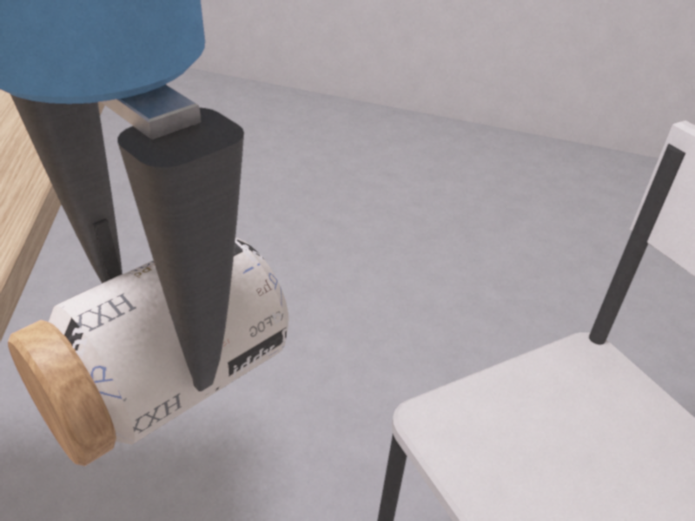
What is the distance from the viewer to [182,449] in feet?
4.67

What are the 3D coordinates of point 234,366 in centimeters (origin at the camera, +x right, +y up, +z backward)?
(-4.5, -4.2, -26.6)

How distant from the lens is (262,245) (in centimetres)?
199.9

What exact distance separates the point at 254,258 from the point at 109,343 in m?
0.07

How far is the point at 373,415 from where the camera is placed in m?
1.53

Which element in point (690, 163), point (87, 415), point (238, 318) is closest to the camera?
point (87, 415)

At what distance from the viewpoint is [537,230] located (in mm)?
2159

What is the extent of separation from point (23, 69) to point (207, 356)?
10.9 cm

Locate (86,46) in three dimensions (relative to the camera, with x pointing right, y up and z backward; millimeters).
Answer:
(-64, 53, -163)

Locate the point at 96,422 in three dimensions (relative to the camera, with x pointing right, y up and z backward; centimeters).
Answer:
(-8.8, -5.7, -23.3)

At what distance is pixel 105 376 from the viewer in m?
0.23

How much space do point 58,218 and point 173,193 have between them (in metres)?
2.05

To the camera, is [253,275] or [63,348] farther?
[253,275]

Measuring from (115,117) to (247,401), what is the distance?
1.51m

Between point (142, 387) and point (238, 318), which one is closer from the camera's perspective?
point (142, 387)

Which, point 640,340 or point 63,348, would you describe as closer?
point 63,348

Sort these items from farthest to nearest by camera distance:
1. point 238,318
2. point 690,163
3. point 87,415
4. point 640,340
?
point 640,340
point 690,163
point 238,318
point 87,415

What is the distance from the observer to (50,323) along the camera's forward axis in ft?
0.80

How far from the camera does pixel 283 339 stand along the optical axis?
0.28 metres

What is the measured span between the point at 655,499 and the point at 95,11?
934mm

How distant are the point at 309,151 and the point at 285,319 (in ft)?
7.32

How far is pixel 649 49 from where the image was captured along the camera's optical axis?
2.39 meters

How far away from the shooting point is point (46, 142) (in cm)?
23.6
